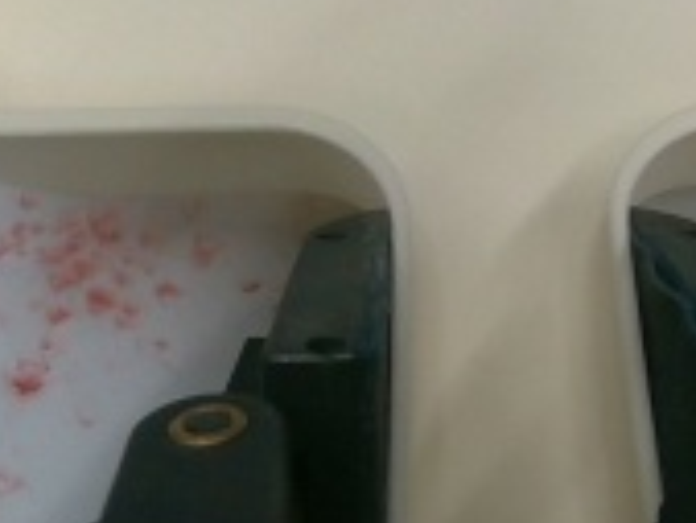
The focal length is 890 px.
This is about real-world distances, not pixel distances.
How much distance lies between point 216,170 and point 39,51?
3.7cm

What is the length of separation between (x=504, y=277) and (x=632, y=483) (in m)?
0.029

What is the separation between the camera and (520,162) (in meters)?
0.111

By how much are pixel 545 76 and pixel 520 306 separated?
0.110 ft

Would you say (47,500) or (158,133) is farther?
(47,500)

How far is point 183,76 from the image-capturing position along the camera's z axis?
0.124 metres

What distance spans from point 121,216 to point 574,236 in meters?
0.074

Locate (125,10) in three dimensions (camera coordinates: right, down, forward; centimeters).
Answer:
(-2.9, -3.4, 12.8)

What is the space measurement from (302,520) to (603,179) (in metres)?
0.059

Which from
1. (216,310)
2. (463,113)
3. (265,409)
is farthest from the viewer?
(216,310)

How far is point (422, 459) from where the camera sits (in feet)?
0.317

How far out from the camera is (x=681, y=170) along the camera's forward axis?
10.2cm

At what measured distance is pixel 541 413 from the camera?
97mm

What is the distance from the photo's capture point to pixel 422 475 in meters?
0.096

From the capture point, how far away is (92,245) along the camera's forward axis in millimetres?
144

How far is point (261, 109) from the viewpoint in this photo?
9.6 centimetres

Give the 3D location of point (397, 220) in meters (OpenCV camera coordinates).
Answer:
(0.006, -0.004, 0.096)

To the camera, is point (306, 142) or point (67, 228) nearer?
point (306, 142)

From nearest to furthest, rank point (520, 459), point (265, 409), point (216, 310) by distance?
point (265, 409), point (520, 459), point (216, 310)

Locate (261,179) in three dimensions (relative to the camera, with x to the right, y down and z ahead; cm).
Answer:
(-1.0, -1.0, 11.0)

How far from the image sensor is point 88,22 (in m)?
0.128

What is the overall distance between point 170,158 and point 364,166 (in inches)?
0.88

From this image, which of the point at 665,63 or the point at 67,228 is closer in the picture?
the point at 665,63
